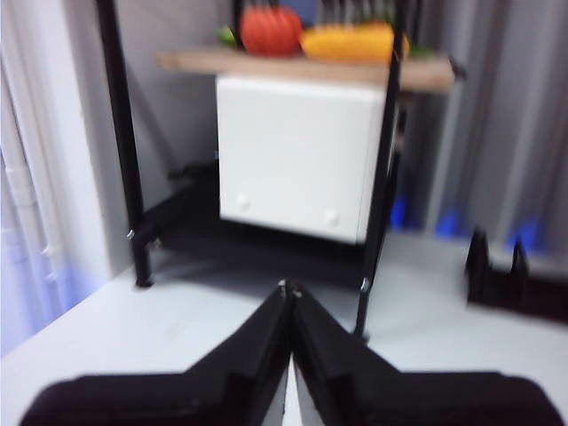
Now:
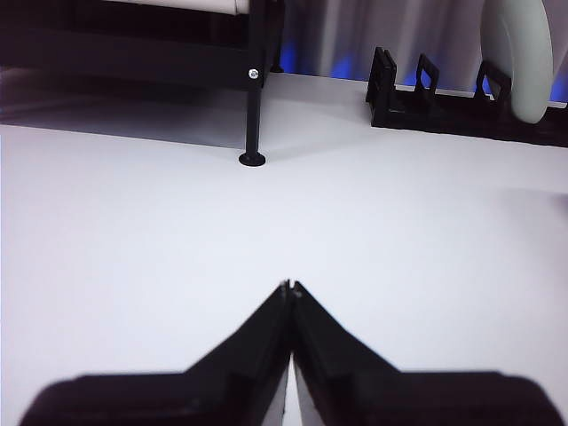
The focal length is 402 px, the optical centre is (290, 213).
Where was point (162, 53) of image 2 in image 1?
[304, 263]
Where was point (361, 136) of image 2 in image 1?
[455, 315]
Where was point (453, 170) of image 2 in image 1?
[537, 366]
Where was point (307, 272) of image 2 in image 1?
out of view
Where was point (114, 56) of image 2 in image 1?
[272, 261]
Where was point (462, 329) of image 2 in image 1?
out of view
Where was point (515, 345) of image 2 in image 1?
out of view
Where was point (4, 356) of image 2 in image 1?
out of view
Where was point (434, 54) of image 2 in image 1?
[534, 229]
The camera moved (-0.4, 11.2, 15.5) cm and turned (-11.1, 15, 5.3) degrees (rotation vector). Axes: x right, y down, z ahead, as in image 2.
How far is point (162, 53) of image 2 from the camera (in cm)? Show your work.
Same point in image 1: (304, 263)
Lens distortion: small
Without the rotation = (304, 263) rotated by (11.1, -15, -5.3) degrees = (198, 188)
Shift in y = 188 - 53 = 135 px
Pixels from centre = 188 - 213 = -25 px
Depth = (focal length × move down - pixels from centre × move ahead) / shift = (402 × 11.2 - (-25) × 15.5) / 135 = (4502.4 - (-387.5)) / 135 = 4889.9 / 135 = 36.2 cm
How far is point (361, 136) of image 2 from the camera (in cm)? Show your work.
Same point in image 1: (455, 315)
Lens distortion: small
Without the rotation = (455, 315) rotated by (11.1, -15, -5.3) degrees = (343, 221)
Shift in y = 221 - 136 = 85 px
Pixels from centre = 221 - 213 = 8 px
Depth = (focal length × move down - pixels from centre × move ahead) / shift = (402 × 11.2 - 8 × 15.5) / 85 = (4502.4 - 124) / 85 = 4378.4 / 85 = 51.5 cm
